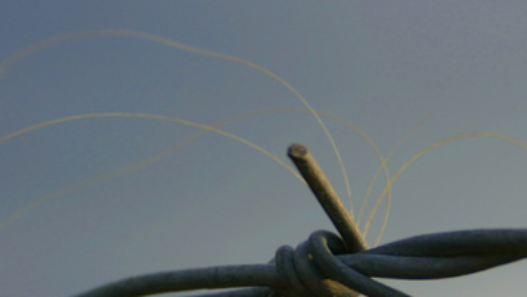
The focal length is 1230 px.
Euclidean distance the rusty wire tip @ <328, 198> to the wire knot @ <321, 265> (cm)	0.8
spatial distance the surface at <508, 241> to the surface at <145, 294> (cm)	4.8
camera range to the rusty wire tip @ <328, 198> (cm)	14.5
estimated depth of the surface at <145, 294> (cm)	15.6
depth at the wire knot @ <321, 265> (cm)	14.7
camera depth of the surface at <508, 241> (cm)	13.7
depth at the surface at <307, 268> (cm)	14.8
